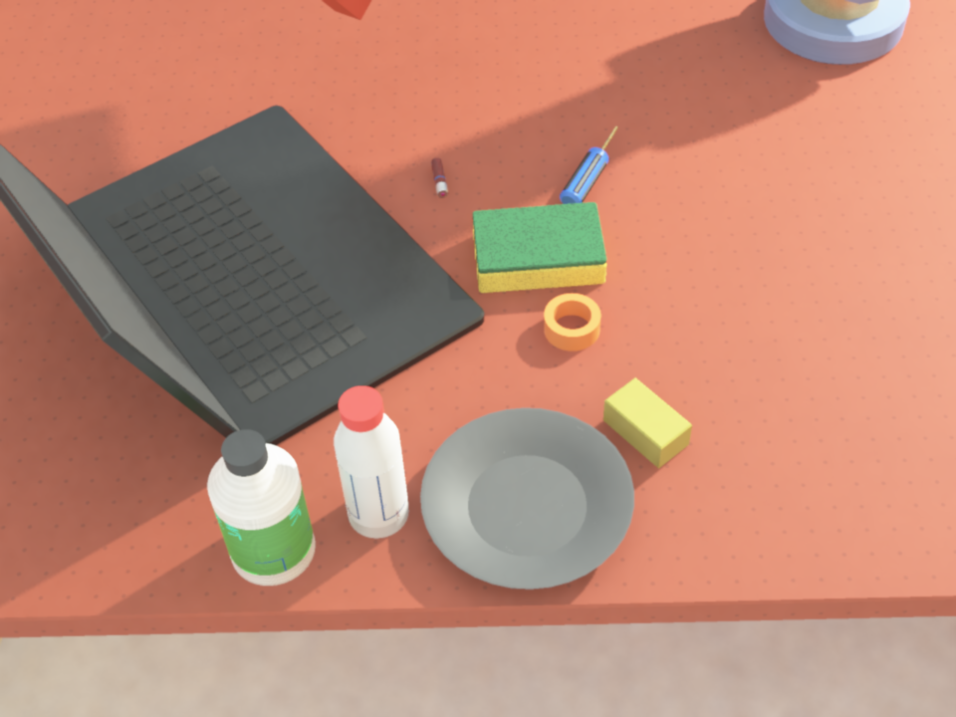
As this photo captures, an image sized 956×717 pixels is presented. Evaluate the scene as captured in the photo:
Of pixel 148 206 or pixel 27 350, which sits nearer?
pixel 27 350

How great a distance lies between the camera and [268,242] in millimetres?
1183

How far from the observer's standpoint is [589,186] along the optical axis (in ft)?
3.976

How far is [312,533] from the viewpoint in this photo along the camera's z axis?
38.93 inches

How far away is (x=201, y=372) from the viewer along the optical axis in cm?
109.5

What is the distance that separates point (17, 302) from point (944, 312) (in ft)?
2.618

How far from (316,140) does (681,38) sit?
393mm

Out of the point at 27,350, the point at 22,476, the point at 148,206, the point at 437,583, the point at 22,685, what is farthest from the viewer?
the point at 22,685

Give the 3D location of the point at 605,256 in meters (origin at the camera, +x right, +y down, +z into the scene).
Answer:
(0.109, -0.087, 1.137)

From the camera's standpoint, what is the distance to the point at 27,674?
161.3 centimetres

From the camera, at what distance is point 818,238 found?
3.885 feet

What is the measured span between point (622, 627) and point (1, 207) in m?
0.870

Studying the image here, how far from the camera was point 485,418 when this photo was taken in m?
1.049

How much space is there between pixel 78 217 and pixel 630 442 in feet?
1.790

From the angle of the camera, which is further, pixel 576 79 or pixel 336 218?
pixel 576 79

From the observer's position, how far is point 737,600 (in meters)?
0.965

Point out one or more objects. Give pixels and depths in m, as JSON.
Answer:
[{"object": "screwdriver", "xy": [586, 174], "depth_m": 1.212}]

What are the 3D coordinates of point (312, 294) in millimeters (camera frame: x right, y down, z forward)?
(-142, -55, 1143)
